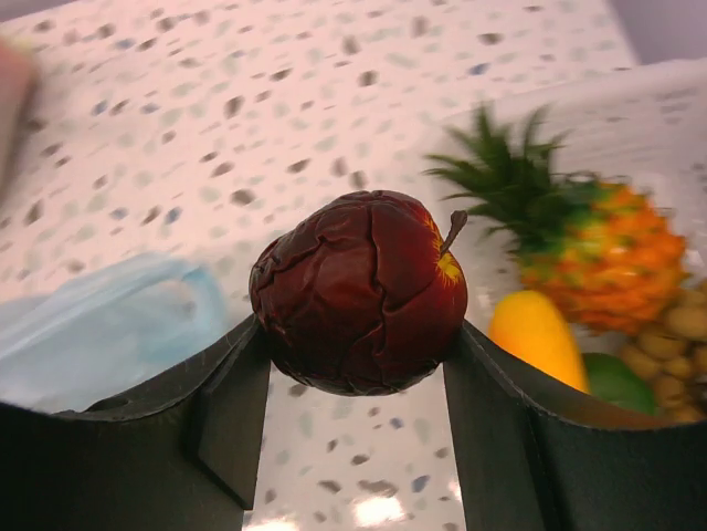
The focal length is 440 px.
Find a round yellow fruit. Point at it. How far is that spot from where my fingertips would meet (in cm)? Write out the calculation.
Where the fingertips would meet: pixel (358, 324), depth ≈ 14.9 cm
Round yellow fruit: pixel (528, 326), depth ≈ 27.3 cm
Ahead = object depth − fingertip depth = 27.3 − 14.9 = 12.4 cm
Right of the fingertips ≈ 10.6 cm
Down from the fingertips ≈ 1.6 cm
Total distance = √(ahead² + right² + down²) = √(12.4² + 10.6² + 1.6²) = 16.4 cm
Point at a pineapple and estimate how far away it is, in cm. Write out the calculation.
Pixel: (594, 248)
Edge pixels: (461, 130), (663, 309)
Apparent size = √((663 − 461)² + (309 − 130)²) = 270 px
Actual size ≈ 17.4 cm
Depth = focal length × actual size / apparent size = 440 × 17.4 / 270 = 28.4 cm
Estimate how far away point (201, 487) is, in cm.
7.9
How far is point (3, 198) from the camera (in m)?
0.441
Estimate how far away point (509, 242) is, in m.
0.374
